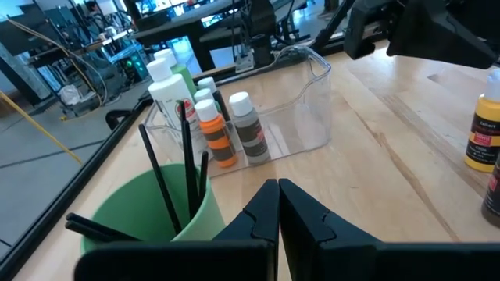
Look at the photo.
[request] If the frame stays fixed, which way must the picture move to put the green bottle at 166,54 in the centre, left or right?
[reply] right
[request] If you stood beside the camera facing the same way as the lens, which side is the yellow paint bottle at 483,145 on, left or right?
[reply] right
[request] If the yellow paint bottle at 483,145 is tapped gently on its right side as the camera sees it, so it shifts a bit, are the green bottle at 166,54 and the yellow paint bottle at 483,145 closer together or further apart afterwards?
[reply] closer together
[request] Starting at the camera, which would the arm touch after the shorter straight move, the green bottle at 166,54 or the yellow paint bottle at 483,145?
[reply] the yellow paint bottle
